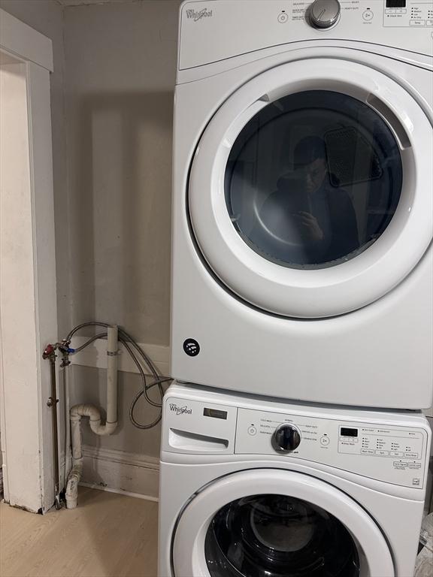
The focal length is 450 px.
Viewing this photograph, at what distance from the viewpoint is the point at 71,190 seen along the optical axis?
1.79 meters

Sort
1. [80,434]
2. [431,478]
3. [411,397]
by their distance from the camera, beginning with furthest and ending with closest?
[80,434] → [431,478] → [411,397]

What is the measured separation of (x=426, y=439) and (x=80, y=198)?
4.74 ft

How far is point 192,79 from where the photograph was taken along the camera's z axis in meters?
1.03

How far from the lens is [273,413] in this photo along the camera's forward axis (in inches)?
41.6

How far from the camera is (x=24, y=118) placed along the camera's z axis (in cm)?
154

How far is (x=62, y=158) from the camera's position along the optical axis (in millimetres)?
1744

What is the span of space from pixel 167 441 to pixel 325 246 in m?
0.61

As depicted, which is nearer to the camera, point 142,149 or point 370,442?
point 370,442

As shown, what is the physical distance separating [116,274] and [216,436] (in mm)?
918

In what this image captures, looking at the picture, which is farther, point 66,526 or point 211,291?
point 66,526

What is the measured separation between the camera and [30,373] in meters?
1.72

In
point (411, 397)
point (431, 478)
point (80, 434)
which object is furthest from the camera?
point (80, 434)

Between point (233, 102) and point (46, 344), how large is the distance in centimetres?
119

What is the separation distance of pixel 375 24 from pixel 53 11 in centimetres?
122

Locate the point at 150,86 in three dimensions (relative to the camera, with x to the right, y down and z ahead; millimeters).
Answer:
(-237, -729, 1637)

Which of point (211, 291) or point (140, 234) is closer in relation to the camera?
point (211, 291)

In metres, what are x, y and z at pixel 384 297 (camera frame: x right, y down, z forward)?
(0.37, 0.02, 0.99)

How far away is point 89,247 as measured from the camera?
1815 mm

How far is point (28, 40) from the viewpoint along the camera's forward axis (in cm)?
149

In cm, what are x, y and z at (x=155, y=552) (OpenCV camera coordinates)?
(-22, 96, 165)

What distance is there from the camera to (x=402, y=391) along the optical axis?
1.01m

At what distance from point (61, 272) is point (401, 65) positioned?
4.54 ft
